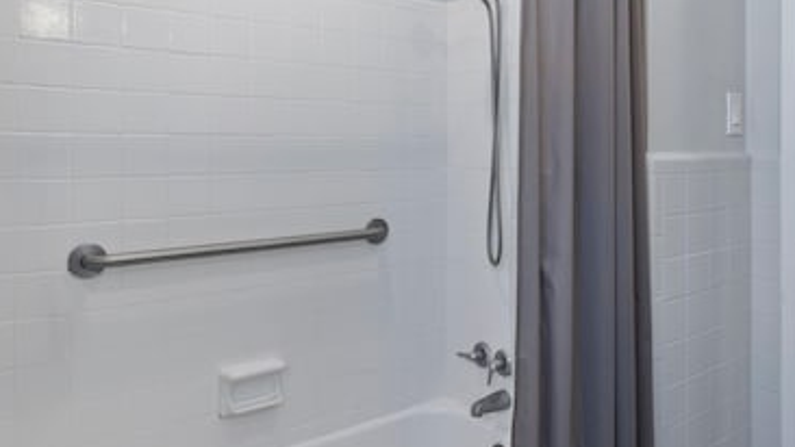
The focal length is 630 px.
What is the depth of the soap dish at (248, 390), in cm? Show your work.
Edges: (218, 387), (284, 387)
Physical span ≈ 17.8 cm
Apparent span = 284 - 218 = 66 px
Depth = focal length * physical span / apparent span = 630 * 17.8 / 66 = 169.9 cm
